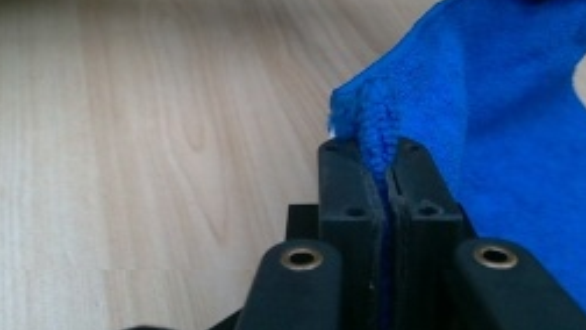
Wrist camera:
From where the picture was taken, the surface at (308, 75) is about 11.2 inches away.
The scene depth at the surface at (203, 24) is 11.7 inches.
The estimated depth of the surface at (84, 117) from the camera is 9.4 inches.
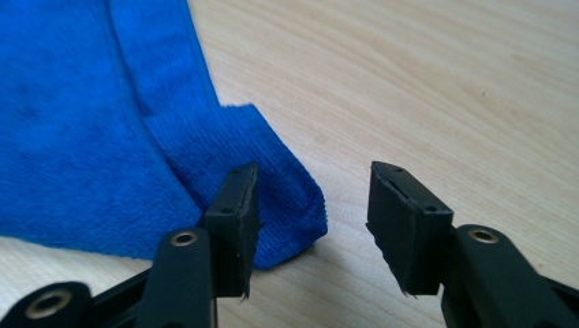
From where the picture was taken, the surface at (48, 213) is about 4.0 inches away.
The scene depth at the surface at (449, 105) is 7.0 inches.
The estimated depth of the surface at (170, 86) from the camera is 6.3 inches.
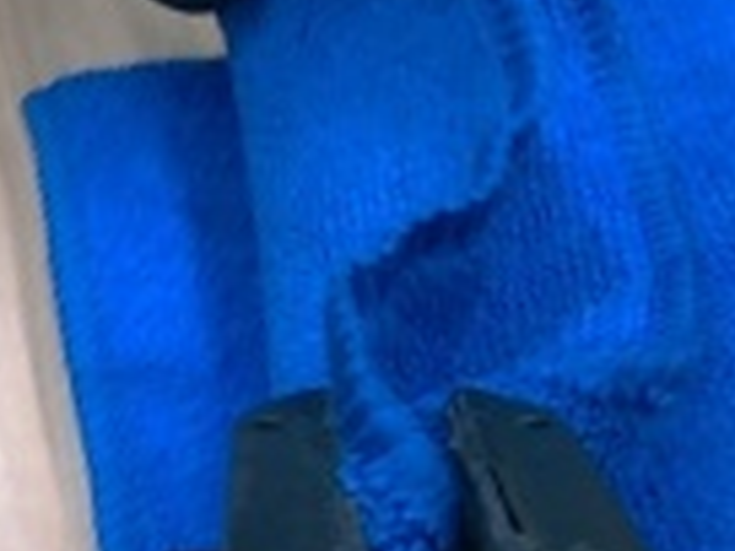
From where the picture was taken, the surface at (451, 510) is about 3.5 inches away.
The scene depth at the surface at (110, 132) is 7.6 inches.
The estimated depth of the surface at (83, 424) from the camera is 6.3 inches.
